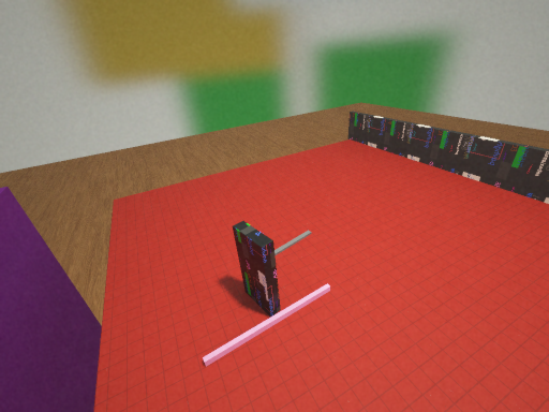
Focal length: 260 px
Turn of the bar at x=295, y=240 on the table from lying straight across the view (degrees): 39
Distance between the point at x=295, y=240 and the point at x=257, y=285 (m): 0.20
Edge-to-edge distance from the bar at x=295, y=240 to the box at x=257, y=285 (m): 0.06
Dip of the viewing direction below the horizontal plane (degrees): 30
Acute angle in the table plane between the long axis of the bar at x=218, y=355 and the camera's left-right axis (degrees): 32
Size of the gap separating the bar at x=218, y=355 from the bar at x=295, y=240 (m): 0.13
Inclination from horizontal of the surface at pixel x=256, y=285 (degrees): 90
